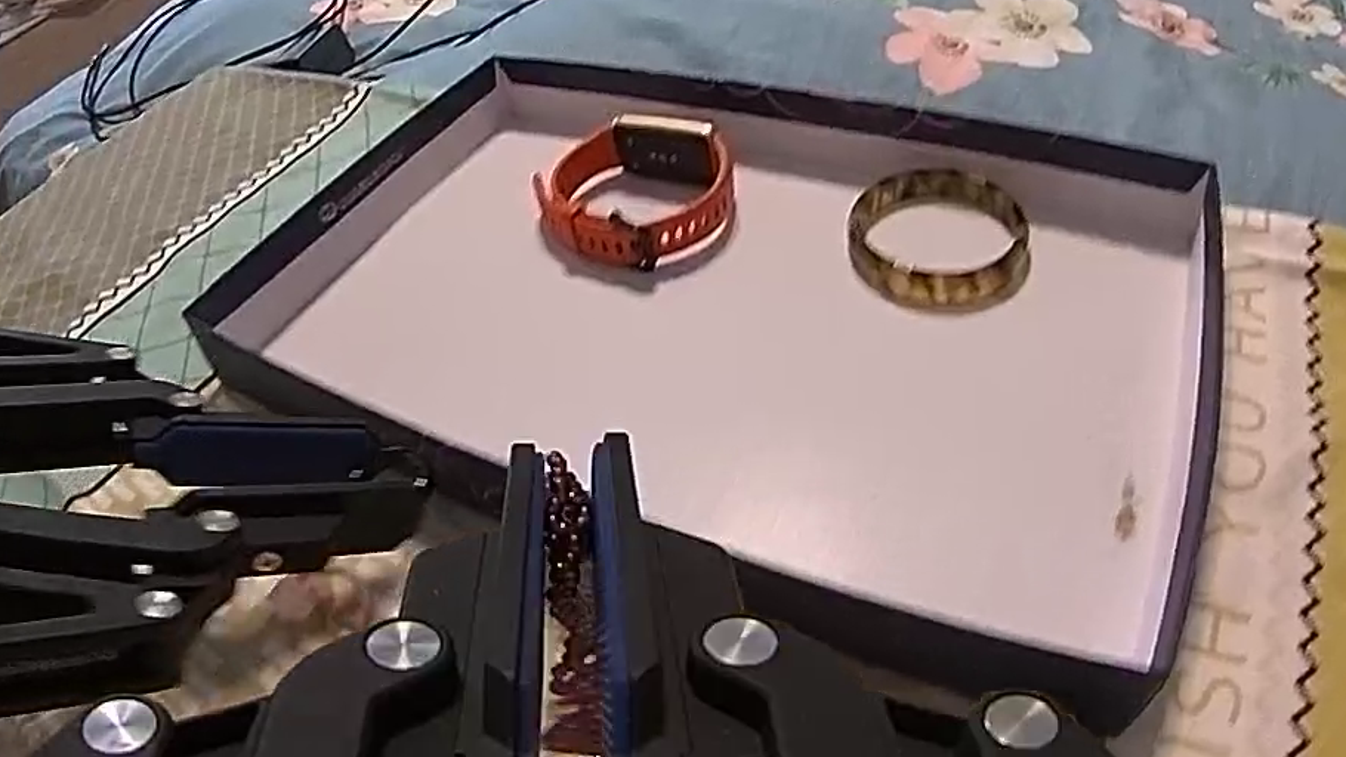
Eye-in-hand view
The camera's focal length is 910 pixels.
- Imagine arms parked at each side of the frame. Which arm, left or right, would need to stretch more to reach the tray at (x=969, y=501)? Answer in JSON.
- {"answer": "left"}
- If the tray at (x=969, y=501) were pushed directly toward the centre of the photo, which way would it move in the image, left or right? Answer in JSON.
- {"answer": "left"}
